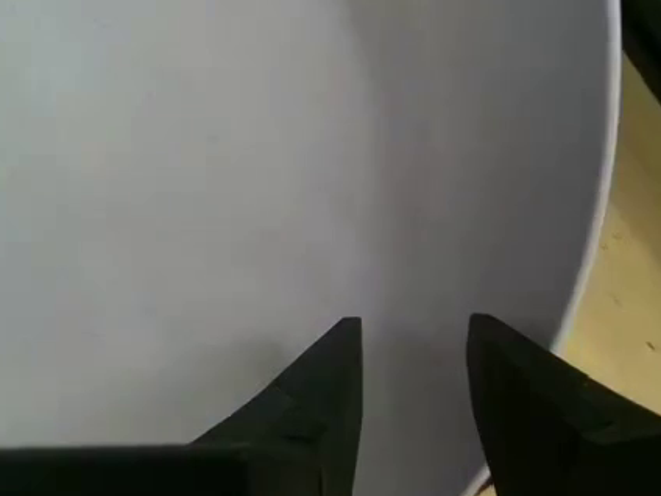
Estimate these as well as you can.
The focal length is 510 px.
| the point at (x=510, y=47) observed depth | 9.3 cm |
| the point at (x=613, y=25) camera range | 8.0 cm |
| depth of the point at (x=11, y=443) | 12.6 cm |
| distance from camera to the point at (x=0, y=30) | 10.6 cm |
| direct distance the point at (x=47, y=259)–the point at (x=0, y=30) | 4.7 cm |
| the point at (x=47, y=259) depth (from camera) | 11.5 cm |
